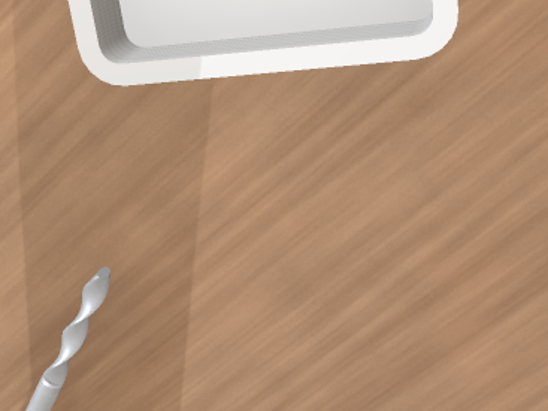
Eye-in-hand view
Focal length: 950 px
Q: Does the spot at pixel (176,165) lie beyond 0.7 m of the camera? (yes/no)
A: No
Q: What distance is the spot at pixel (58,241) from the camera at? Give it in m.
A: 0.338 m
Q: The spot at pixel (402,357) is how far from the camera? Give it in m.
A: 0.329 m
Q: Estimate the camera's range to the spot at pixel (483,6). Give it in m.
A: 0.280 m
